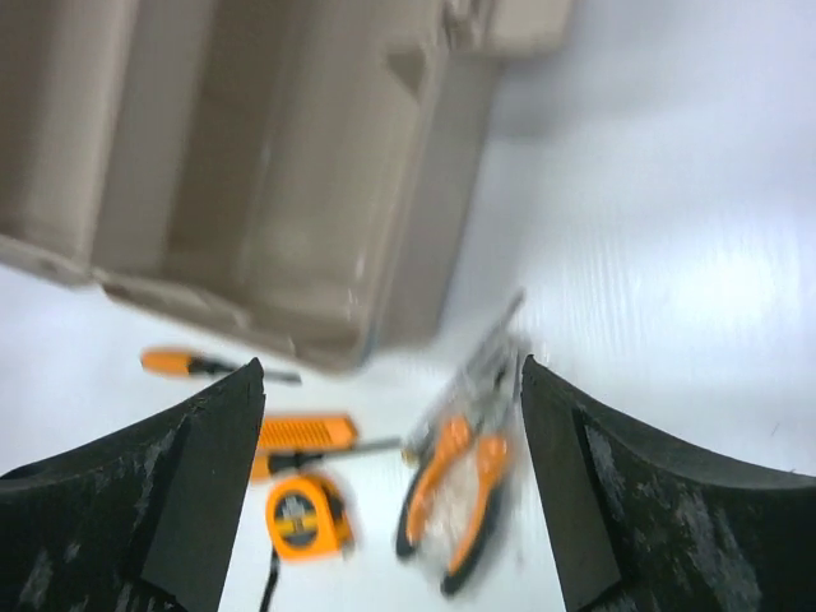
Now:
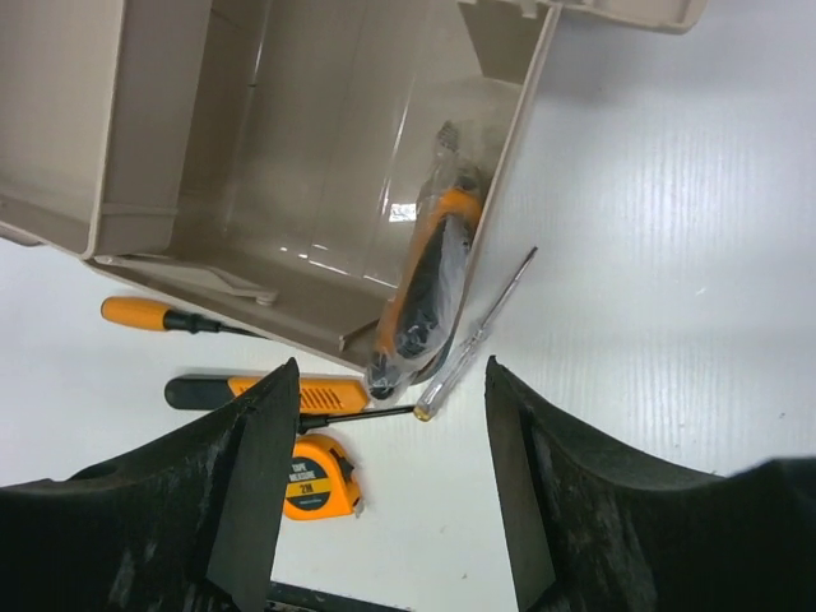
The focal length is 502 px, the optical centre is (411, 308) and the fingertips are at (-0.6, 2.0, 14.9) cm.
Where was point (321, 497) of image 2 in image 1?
[311, 535]
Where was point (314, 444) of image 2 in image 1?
[307, 479]
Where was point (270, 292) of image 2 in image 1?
[246, 312]
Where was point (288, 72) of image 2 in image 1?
[291, 149]
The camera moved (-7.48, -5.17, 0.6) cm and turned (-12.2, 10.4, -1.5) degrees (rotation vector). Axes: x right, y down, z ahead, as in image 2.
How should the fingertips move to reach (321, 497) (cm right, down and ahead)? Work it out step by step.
In image 1: (311, 535)
Lens distortion: small
Corrected for the turn = (311, 535) rotated by (12.2, -10.4, 1.5) degrees = (218, 420)
Shift in x = 218 - 321 = -103 px
Pixels from centre = 218 - 411 = -193 px
Depth = (focal length · move right - pixels from centre · move ahead) / shift = (502 · (-7.48) - (-193) · 0.6) / (-103) = (-3754.96 - (-115.8)) / (-103) = -3639.16 / (-103) = 35.3 cm
Right of the camera = (x - centre x) · depth / focal length = (321 - 411) · 35.3 / 502 = -6.3 cm
Down from the camera = (y - centre y) · depth / focal length = (497 - 308) · 35.3 / 502 = 13.3 cm
From the fingertips = (right, down, depth) - fingertips = (-6.3, 13.3, 35.3) - (-0.6, 2.0, 14.9) = (-5.7, 11.3, 20.4) cm
Between the fingers? no
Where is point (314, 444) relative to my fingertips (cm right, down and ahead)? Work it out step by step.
In image 1: (307, 479)
Lens distortion: small
Corrected for the turn = (307, 479) rotated by (12.2, -10.4, 1.5) degrees = (211, 368)
Shift in x = 211 - 314 = -103 px
Pixels from centre = 211 - 411 = -200 px
Depth = (focal length · move right - pixels from centre · move ahead) / shift = (502 · (-7.48) - (-200) · 0.6) / (-103) = (-3754.96 - (-120)) / (-103) = -3634.96 / (-103) = 35.3 cm
Right of the camera = (x - centre x) · depth / focal length = (314 - 411) · 35.3 / 502 = -6.8 cm
Down from the camera = (y - centre y) · depth / focal length = (444 - 308) · 35.3 / 502 = 9.6 cm
From the fingertips = (right, down, depth) - fingertips = (-6.8, 9.6, 35.3) - (-0.6, 2.0, 14.9) = (-6.2, 7.6, 20.4) cm
Between the fingers? no
